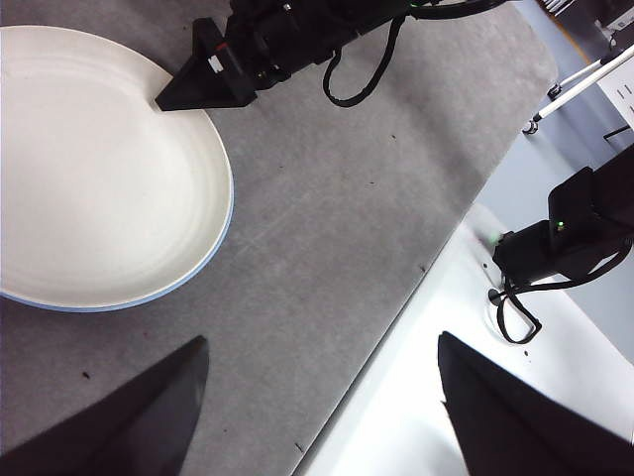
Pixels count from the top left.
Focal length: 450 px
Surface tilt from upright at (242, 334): 90°
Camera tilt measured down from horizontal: 53°
